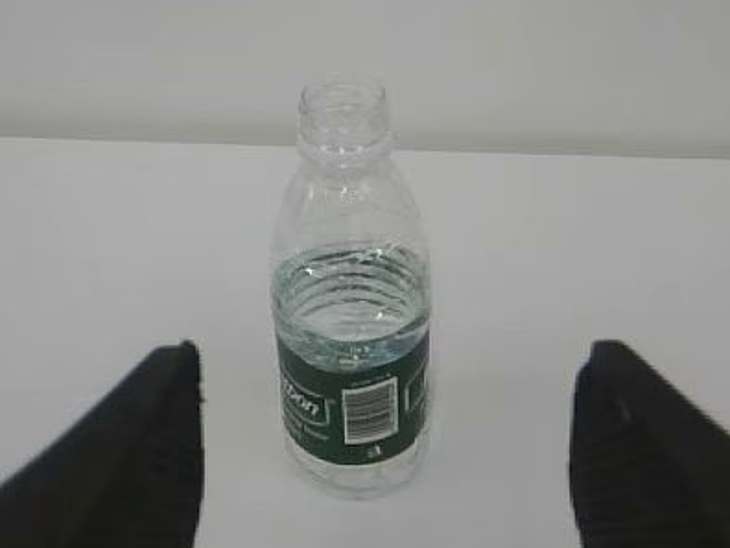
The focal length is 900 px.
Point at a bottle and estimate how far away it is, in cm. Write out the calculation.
Location: (354, 331)
Opposite edges: (272, 294), (430, 282)
Apparent span = sqrt((430 - 272)^2 + (294 - 282)^2) = 158 px
Physical span ≈ 5.9 cm
Distance = focal length * physical span / apparent span = 900 * 5.9 / 158 = 33.6 cm
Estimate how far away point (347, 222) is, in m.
0.314
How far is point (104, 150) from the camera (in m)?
0.599
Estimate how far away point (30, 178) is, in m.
0.574
